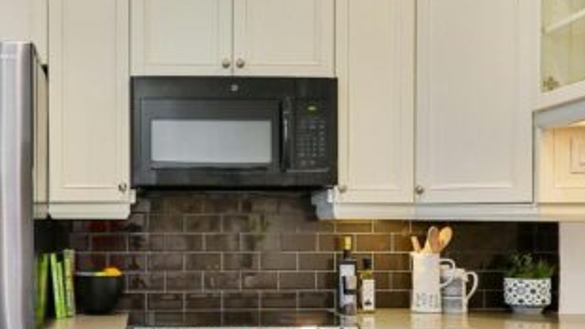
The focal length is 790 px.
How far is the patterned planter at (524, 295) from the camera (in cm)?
303.3
